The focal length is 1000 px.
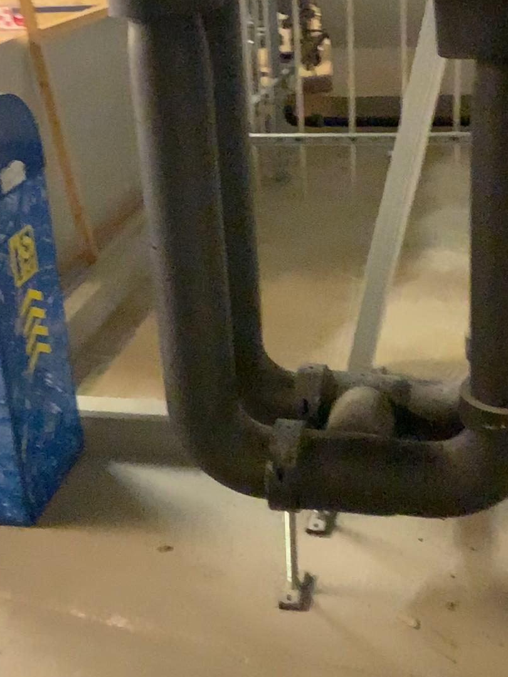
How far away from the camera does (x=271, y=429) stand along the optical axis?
2228 mm

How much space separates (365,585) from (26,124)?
4.41 ft

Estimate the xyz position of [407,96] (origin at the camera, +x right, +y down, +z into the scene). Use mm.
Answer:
(420, -661, 2680)

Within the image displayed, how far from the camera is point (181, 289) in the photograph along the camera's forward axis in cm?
194

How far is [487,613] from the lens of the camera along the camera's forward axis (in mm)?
2217

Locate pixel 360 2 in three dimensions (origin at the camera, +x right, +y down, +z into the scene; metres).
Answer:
(0.41, -1.28, 3.70)

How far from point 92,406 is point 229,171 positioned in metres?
1.13

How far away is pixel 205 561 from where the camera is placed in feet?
8.01

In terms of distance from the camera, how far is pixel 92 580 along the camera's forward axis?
242 centimetres

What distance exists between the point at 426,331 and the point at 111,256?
134 cm

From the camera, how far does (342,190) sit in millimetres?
4751

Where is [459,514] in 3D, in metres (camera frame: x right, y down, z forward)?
(0.44, 0.37, 2.17)

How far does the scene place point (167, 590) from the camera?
92.9 inches

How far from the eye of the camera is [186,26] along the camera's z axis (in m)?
1.79

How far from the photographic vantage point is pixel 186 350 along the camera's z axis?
1995 millimetres
